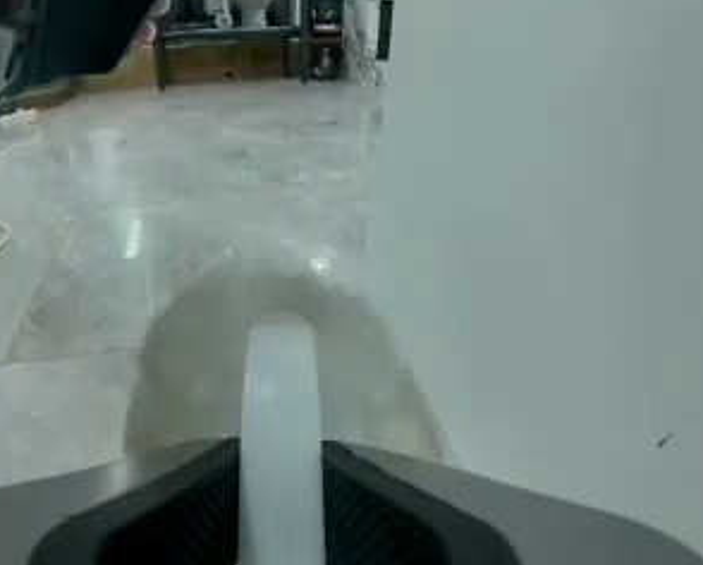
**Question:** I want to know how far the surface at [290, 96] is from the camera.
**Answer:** 175.9 centimeters.

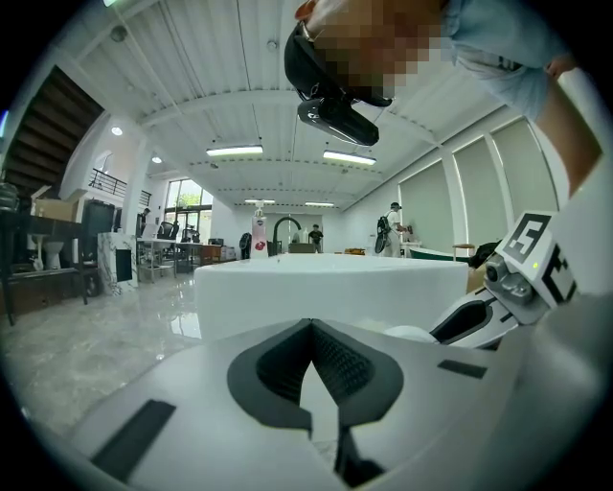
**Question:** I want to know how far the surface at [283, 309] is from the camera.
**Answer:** 23.5 centimeters.

